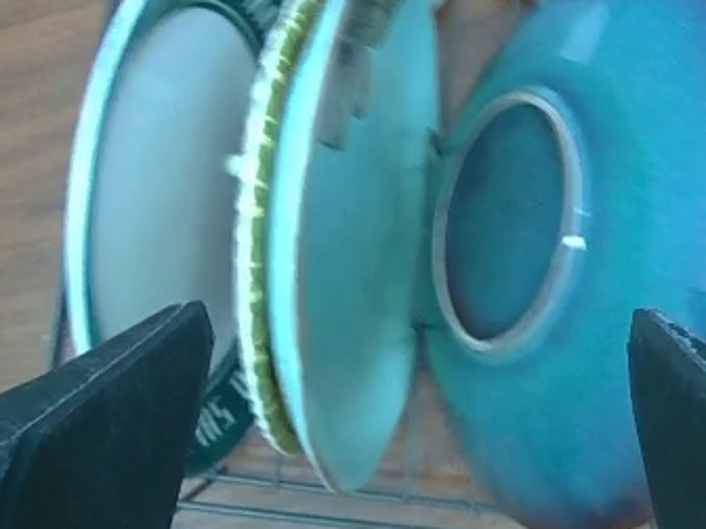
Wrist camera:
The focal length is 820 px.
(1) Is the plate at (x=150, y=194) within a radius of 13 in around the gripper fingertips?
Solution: yes
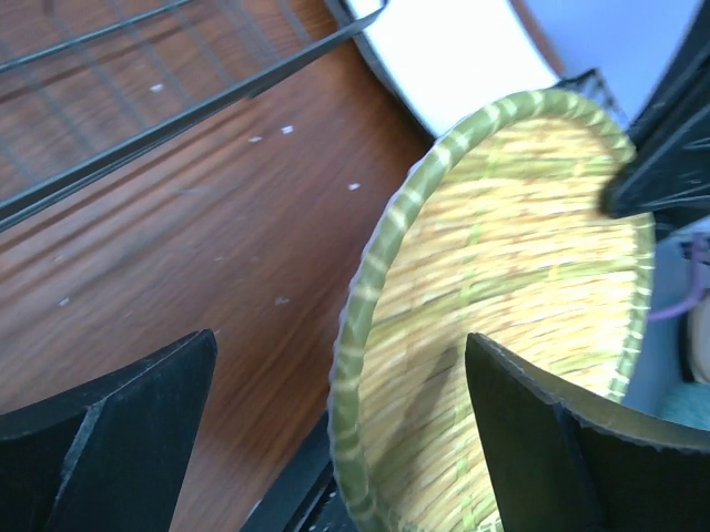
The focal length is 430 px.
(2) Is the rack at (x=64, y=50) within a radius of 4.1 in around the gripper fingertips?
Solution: no
